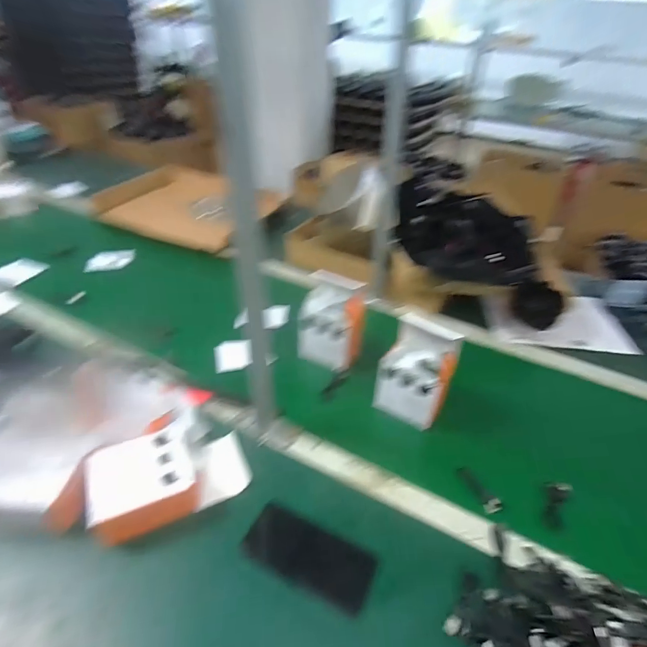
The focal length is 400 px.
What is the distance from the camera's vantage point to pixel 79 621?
41.9 cm

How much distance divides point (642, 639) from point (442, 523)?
223mm

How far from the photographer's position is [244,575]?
18.12 inches

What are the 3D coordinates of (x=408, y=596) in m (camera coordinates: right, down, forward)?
(0.099, 0.318, 0.454)

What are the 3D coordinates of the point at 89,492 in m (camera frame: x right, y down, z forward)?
(-0.268, 0.195, 0.465)

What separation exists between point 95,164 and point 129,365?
4.726 ft

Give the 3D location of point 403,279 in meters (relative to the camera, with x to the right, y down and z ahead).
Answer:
(0.177, -0.095, 0.868)

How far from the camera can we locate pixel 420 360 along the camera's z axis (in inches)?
24.04

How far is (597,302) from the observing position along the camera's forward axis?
91.7 centimetres

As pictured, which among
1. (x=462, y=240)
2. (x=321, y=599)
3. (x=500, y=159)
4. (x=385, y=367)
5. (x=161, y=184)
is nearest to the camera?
(x=321, y=599)

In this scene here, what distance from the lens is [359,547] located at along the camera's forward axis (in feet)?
1.606

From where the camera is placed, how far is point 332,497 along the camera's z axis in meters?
0.536

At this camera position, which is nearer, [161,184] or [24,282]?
[24,282]

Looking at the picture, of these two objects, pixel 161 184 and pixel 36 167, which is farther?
pixel 36 167

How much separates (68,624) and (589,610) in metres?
0.570

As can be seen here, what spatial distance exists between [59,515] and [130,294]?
1.956 feet

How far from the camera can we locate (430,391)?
0.617 metres

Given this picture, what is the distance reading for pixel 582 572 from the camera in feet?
1.540

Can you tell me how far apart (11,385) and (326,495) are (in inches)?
19.24

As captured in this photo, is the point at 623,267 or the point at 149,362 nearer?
the point at 149,362

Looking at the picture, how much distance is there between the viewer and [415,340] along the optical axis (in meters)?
0.627

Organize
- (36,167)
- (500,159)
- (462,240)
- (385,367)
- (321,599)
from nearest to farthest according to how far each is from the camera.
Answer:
1. (321,599)
2. (385,367)
3. (462,240)
4. (36,167)
5. (500,159)

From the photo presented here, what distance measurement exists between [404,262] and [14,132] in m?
1.460
